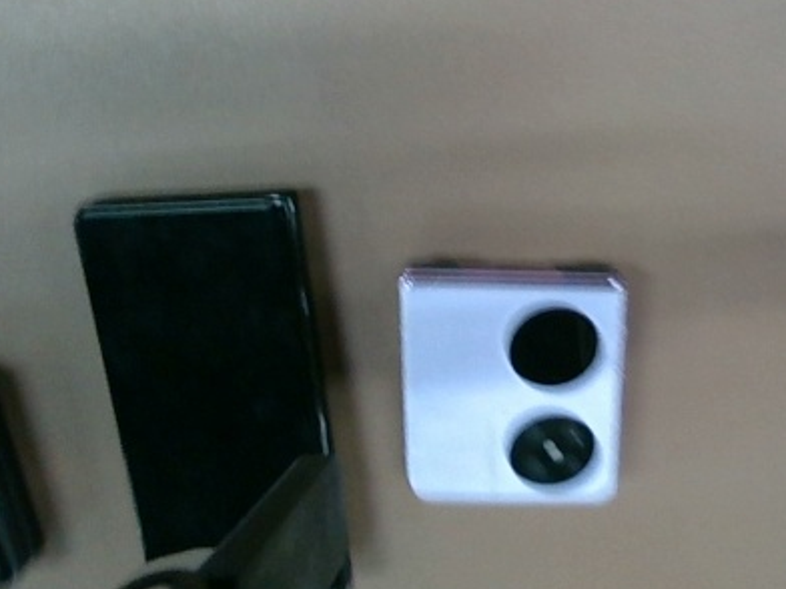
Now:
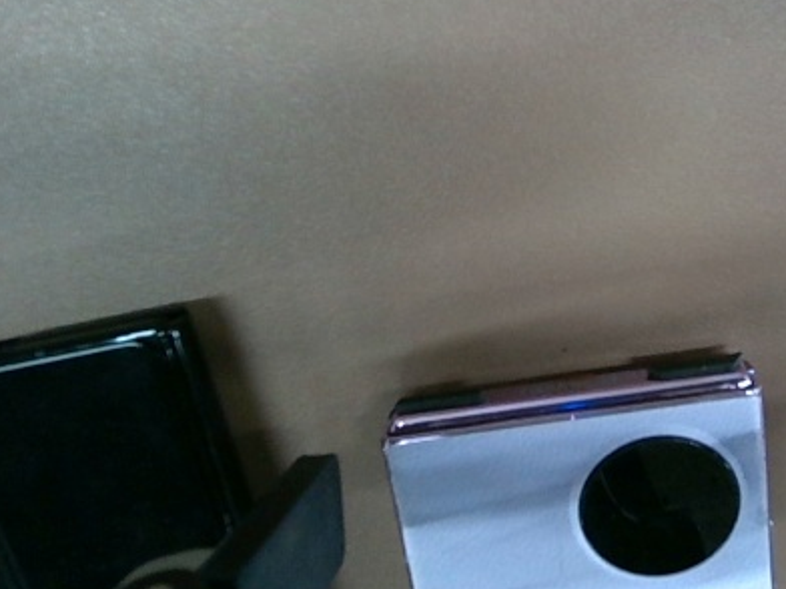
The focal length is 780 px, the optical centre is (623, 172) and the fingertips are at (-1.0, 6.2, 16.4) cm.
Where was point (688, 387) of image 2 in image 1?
[581, 283]
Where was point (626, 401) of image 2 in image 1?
[545, 284]
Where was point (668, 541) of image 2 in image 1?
[553, 365]
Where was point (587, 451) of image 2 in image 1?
[517, 308]
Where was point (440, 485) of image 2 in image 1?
[428, 316]
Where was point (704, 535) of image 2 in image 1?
[575, 365]
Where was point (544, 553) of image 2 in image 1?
[482, 363]
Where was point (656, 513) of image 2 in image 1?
[550, 349]
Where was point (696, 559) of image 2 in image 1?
[568, 378]
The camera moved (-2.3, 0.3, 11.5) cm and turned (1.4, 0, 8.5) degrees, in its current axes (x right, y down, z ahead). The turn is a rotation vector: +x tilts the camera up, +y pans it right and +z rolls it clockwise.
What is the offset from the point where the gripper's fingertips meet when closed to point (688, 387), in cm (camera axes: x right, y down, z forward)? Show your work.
Match in image 1: (581, 283)
Lens distortion: small
With the camera's turn undone = (581, 283) rotated by (-1.4, 0, -8.5) degrees = (599, 307)
Parallax in x = 599 - 688 = -89 px
Pixels from centre = 599 - 623 = -24 px
Depth = (focal length · move right - pixels from centre · move ahead) / parallax = (780 · (-2.3) - (-24) · 11.5) / (-89) = (-1794 - (-276)) / (-89) = -1518 / (-89) = 17.1 cm
Right of the camera = (x - centre x) · depth / focal length = (688 - 623) · 17.1 / 780 = 1.4 cm
Down from the camera = (y - centre y) · depth / focal length = (387 - 172) · 17.1 / 780 = 4.7 cm
Offset = (right, down, depth) - fingertips = (1.4, 4.7, 17.1) - (-1.0, 6.2, 16.4) = (2.4, -1.5, 0.7) cm
Would the fingertips close on that exact spot? maybe
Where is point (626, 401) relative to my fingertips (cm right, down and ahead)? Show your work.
Match in image 1: (545, 284)
Lens distortion: small
With the camera's turn undone = (545, 284) rotated by (-1.4, 0, -8.5) degrees = (564, 314)
Parallax in y = 314 - 401 = -87 px
Pixels from centre = 314 - 172 = 142 px
Depth = (focal length · move down - pixels from centre · move ahead) / parallax = (780 · 0.3 - 142 · 11.5) / (-87) = (234 - 1633) / (-87) = -1399 / (-87) = 16.1 cm
Right of the camera = (x - centre x) · depth / focal length = (626 - 623) · 16.1 / 780 = 0.1 cm
Down from the camera = (y - centre y) · depth / focal length = (401 - 172) · 16.1 / 780 = 4.7 cm
Offset = (right, down, depth) - fingertips = (0.1, 4.7, 16.1) - (-1.0, 6.2, 16.4) = (1.1, -1.5, -0.3) cm
Would the fingertips close on that exact spot? maybe
